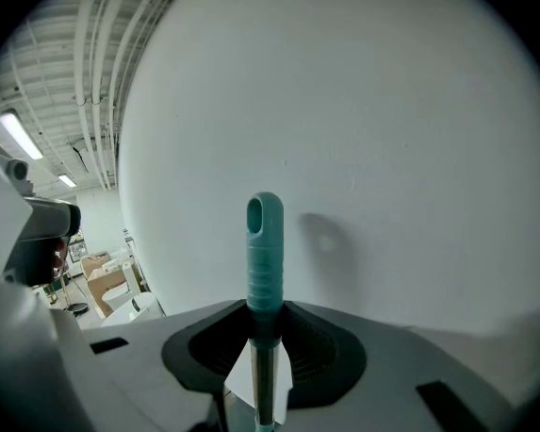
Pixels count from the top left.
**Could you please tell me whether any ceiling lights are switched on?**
Yes, there are lit ceiling lights in view.

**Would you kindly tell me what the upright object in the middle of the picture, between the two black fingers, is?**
It is a teal handle with a hole near its rounded top end.

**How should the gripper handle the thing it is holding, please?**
Keep a firm, steady grip around the handle so that it doesn't twist or slip between the jaws.

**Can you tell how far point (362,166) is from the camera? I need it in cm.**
6.8 centimetres

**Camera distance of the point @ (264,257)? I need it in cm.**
8.0 centimetres

